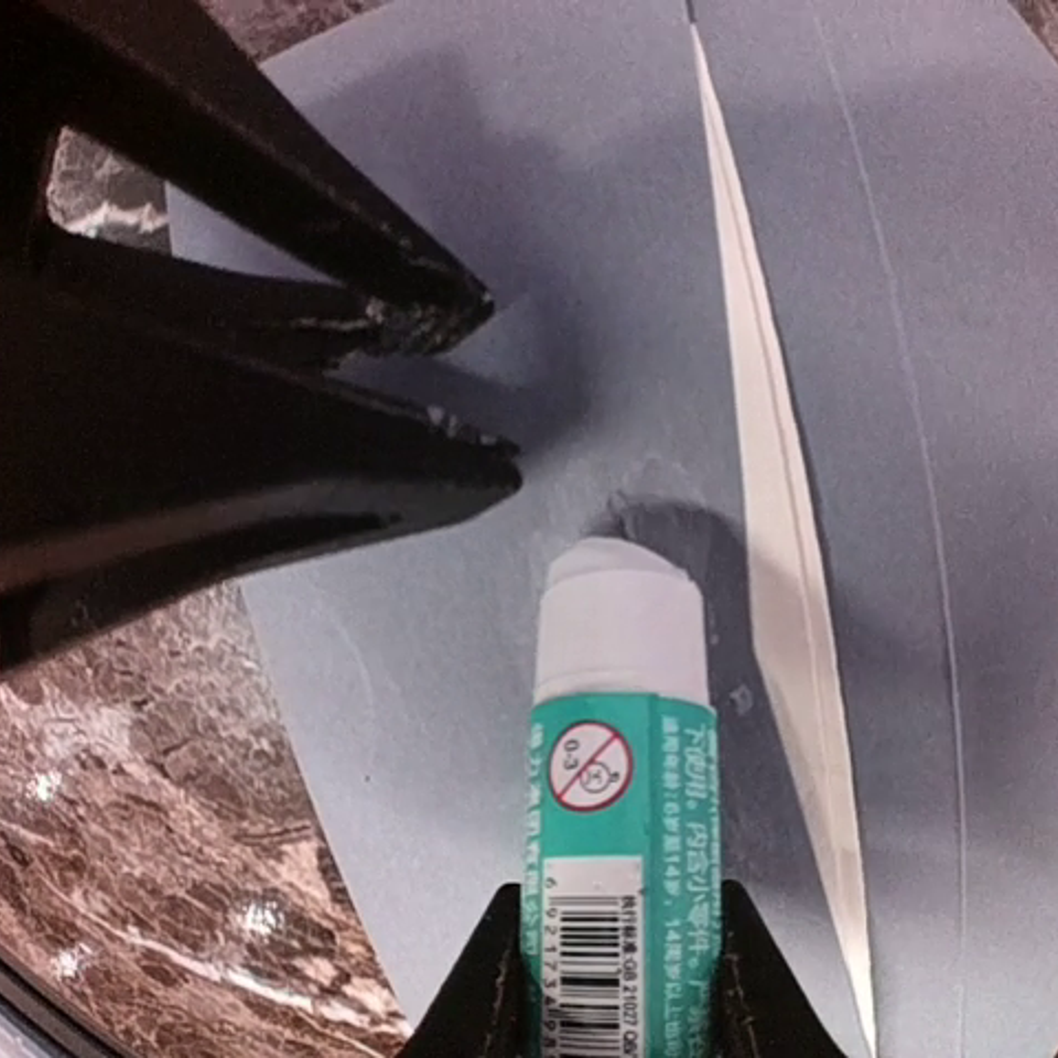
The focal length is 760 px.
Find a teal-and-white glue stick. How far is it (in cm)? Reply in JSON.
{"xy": [620, 937], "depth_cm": 6.7}
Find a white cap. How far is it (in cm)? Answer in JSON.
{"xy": [620, 611], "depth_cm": 8.6}
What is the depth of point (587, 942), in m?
0.067
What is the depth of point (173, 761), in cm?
13.2
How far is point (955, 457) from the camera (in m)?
0.096
